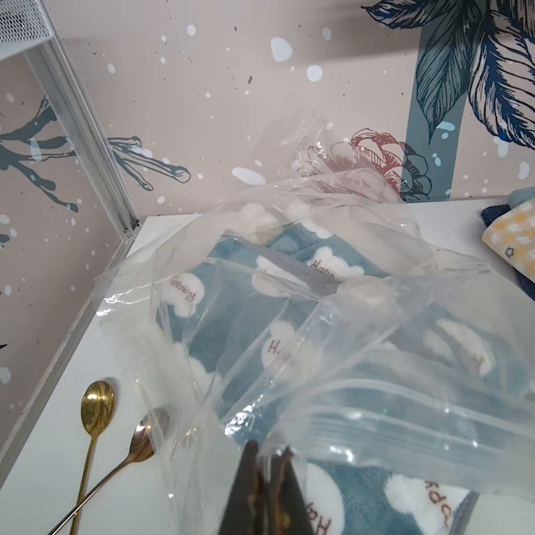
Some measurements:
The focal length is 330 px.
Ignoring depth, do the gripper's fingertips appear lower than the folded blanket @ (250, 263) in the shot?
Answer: yes
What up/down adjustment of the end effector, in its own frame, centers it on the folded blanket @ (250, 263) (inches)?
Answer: down: 3.9 inches
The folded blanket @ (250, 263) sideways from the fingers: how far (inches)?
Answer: left: 0.5 inches
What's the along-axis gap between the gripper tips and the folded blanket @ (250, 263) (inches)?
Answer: approximately 12.1 inches
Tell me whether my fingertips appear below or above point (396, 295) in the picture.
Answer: below
